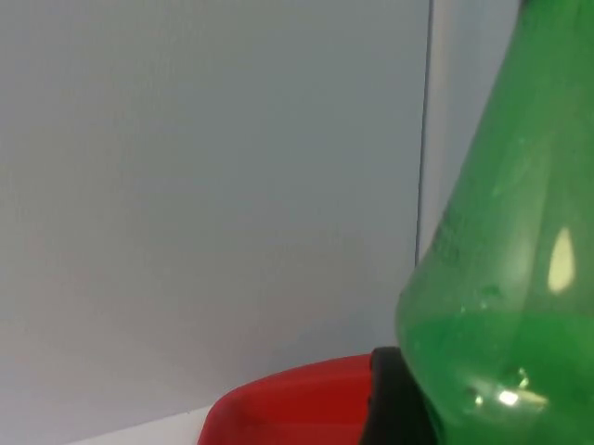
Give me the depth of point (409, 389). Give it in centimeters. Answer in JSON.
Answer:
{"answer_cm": 9.6}
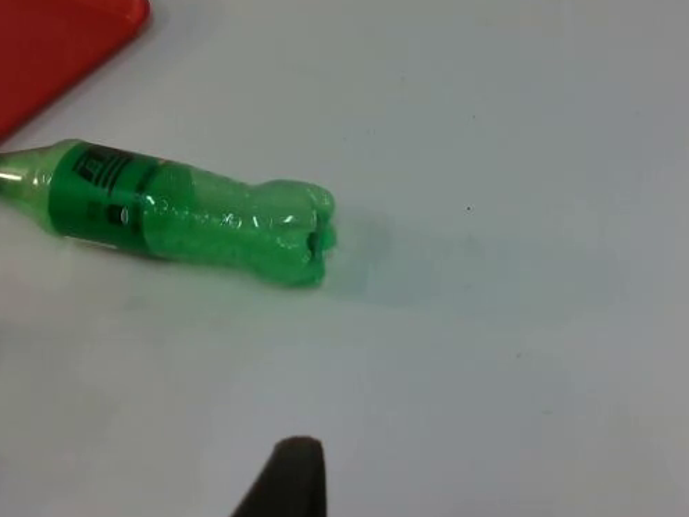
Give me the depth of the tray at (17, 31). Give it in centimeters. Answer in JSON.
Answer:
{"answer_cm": 67.0}
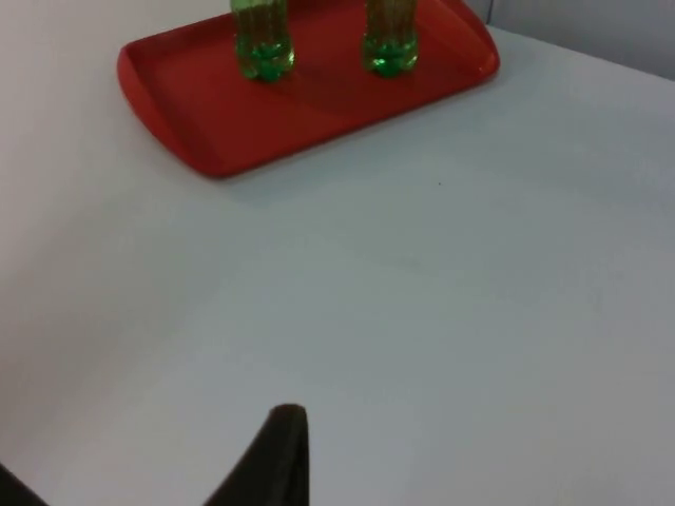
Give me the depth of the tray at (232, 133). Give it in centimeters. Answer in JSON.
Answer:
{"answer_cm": 62.9}
